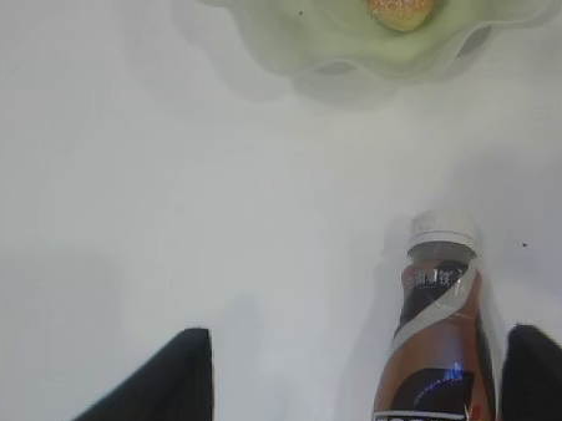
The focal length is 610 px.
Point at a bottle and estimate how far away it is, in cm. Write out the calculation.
Position in the image: (434, 416)
Opposite edges: (384, 369), (491, 369)
Span in pixels = 491 - 384 = 107 px
True span ~ 4.5 cm
Distance from the camera = focal length * true span / span in pixels = 610 * 4.5 / 107 = 25.7 cm
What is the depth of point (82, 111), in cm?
39.2
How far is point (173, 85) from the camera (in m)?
0.388
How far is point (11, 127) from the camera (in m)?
0.396
